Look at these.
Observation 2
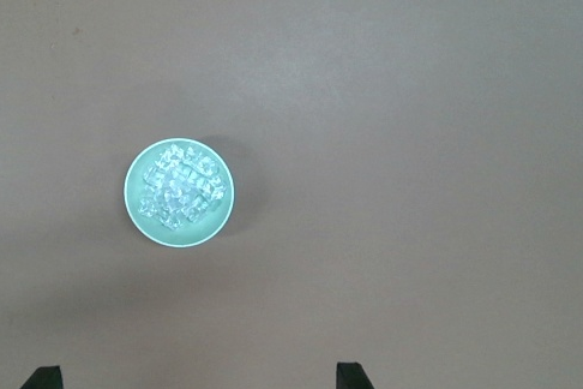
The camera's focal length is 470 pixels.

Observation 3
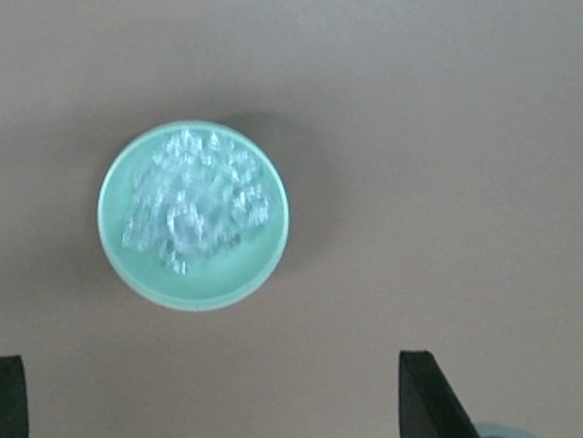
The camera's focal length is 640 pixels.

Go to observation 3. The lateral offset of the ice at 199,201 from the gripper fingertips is 0.027 meters left.
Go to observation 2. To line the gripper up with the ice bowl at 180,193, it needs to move 0.049 meters left.
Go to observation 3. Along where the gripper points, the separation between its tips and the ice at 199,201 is 0.308 meters.
